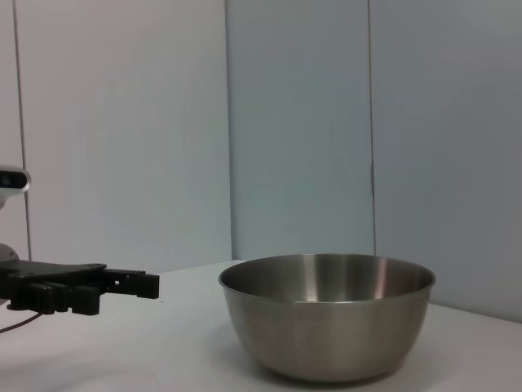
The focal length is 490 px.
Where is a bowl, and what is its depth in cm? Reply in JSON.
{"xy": [318, 318], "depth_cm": 41.0}
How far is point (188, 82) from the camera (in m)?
1.003
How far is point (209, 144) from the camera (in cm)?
104.4
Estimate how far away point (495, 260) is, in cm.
64.1
